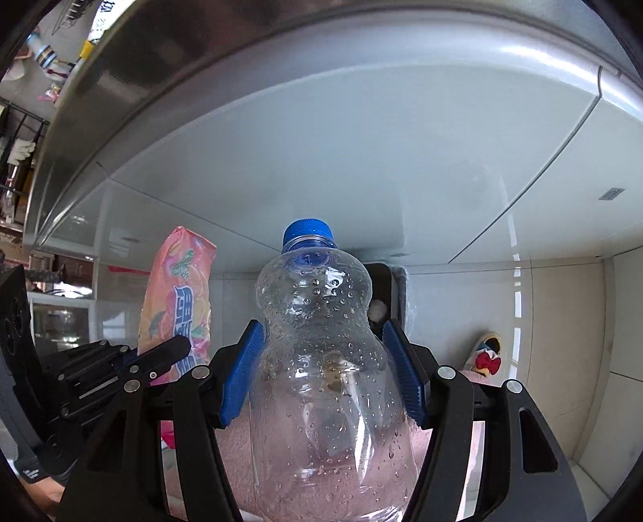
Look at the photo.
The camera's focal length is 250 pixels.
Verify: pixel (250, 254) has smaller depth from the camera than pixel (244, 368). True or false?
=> False
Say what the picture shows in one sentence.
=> A black gripper with blue pads is around a clear plastic bottle with a blue cap, in front of glossy white panels.
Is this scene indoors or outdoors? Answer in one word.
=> Indoors
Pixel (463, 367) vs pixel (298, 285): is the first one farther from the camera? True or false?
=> True
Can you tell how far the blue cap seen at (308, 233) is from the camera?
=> 5.5 in
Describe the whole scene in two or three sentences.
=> A clear plastic bottle with a blue cap and droplets on it sits between the blue pads of a black gripper. A pink printed packet is to its left, and a small item with a red bow is to the right. Glossy white panels and pale tiles surround them, with a curved metallic edge and some clutter at the upper left.
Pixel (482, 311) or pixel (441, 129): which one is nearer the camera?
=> Pixel (441, 129)
